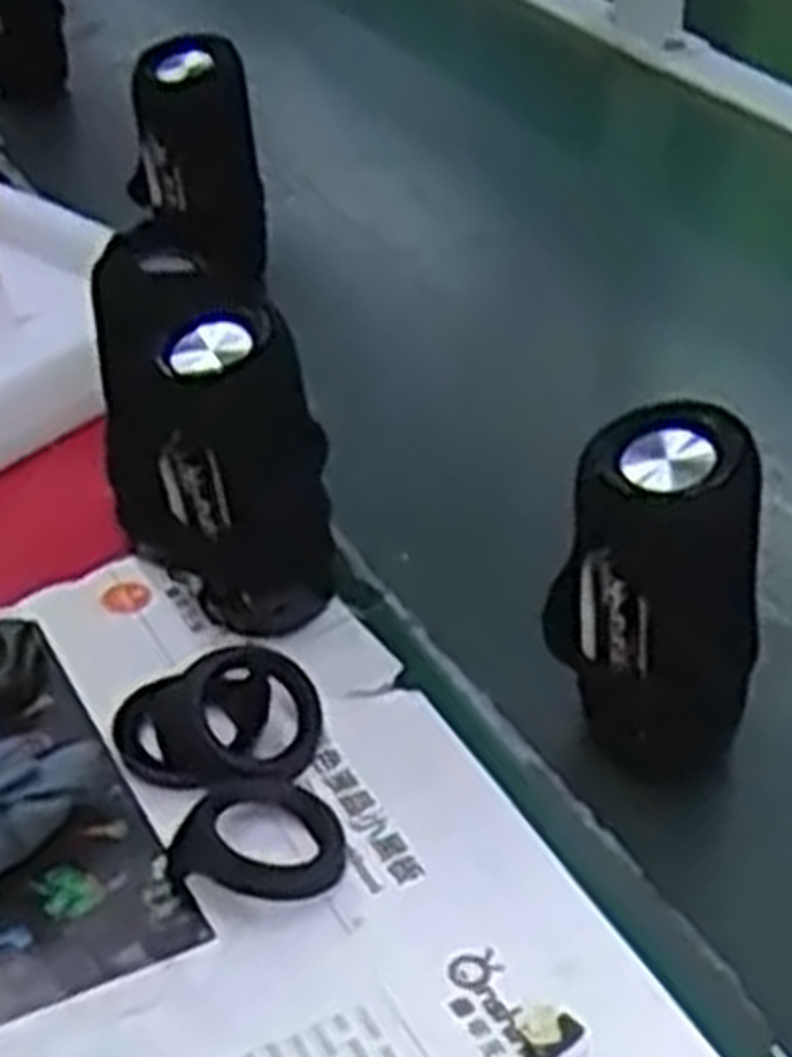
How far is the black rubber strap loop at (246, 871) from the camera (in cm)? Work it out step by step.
Edges: (166, 850), (347, 849)
True span ~ 6.8 cm
Apparent span = sqrt((347 - 166)**2 + (850 - 849)**2) = 181 px
Focal length ~ 1630 px
Depth = focal length * true span / apparent span = 1630 * 6.8 / 181 = 61.2 cm
